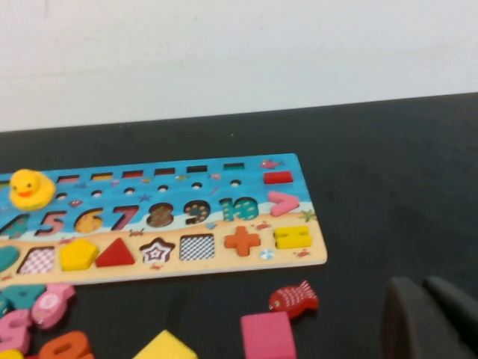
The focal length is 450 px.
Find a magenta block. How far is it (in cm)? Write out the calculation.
Location: (268, 335)
Endpoints: (242, 340), (292, 334)
Size in pixels = sqrt((292 - 242)**2 + (340 - 334)**2) = 50 px
Physical size ~ 3.7 cm
Distance = focal length * physical size / size in pixels = 450 * 3.7 / 50 = 33.3 cm
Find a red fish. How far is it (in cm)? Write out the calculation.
Location: (293, 298)
Endpoints: (271, 309), (315, 293)
Size in pixels = sqrt((315 - 271)**2 + (309 - 293)**2) = 47 px
Physical size ~ 4.1 cm
Distance = focal length * physical size / size in pixels = 450 * 4.1 / 47 = 39.3 cm
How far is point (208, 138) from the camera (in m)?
0.630
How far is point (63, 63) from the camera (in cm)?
61.7
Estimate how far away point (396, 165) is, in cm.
56.8
